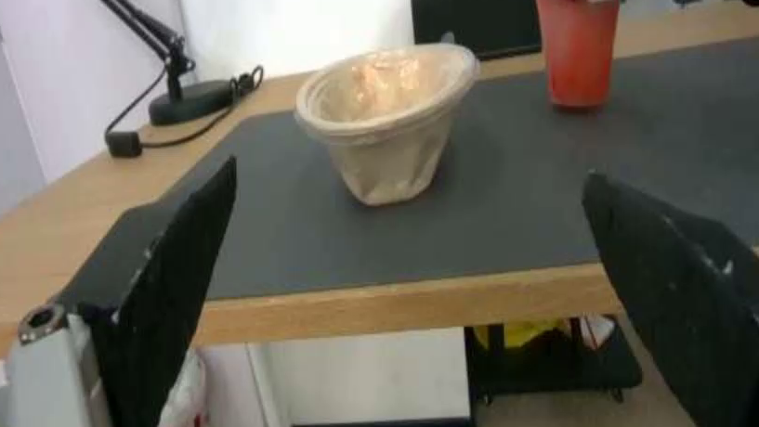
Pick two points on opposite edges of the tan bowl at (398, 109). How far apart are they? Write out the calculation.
Real span ≈ 14.0 cm
Opposite edges: (333, 159), (472, 54)
Span in the image = √((472 - 333)² + (159 - 54)²) = 174 px
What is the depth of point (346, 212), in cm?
37.1
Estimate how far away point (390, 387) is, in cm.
121.5
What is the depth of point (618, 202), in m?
0.11
